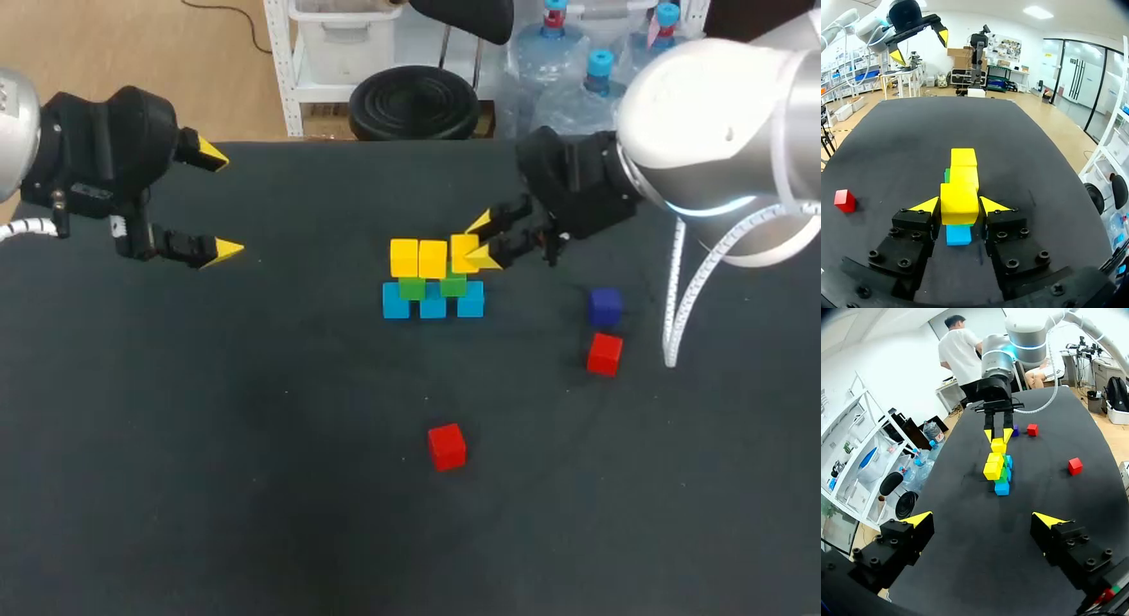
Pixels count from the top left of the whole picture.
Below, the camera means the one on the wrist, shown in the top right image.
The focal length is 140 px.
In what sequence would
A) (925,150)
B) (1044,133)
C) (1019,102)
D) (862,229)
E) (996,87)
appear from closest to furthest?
(862,229)
(925,150)
(1044,133)
(1019,102)
(996,87)

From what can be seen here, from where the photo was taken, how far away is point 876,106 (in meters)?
0.465

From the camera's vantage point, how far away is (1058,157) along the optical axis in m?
0.335

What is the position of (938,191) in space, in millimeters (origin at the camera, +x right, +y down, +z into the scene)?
(-61, 65, 221)

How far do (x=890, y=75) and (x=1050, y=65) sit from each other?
4.464m

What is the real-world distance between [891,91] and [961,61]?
6.999 ft

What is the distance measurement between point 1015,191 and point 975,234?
0.363ft

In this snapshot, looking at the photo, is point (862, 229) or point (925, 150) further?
point (925, 150)

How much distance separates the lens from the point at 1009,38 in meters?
2.932

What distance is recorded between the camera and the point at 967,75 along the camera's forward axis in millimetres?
3062

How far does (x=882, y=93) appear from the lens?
281.4 cm

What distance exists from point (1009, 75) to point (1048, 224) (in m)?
4.413

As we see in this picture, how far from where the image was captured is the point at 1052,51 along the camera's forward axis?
2.884 m

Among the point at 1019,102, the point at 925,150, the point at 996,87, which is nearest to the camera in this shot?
the point at 925,150

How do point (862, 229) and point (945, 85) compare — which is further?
point (945, 85)

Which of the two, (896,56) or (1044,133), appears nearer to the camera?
(896,56)

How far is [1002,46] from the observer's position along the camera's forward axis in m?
3.123

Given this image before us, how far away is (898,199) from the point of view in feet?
0.635

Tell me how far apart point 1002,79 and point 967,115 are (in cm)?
373.0

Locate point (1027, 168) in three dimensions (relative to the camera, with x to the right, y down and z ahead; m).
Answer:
(0.117, 0.034, 0.288)

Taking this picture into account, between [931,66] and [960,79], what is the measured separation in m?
1.092

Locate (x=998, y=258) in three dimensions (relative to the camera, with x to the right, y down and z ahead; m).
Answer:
(0.012, 0.048, 0.048)

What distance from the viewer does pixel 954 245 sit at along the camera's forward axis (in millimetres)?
155
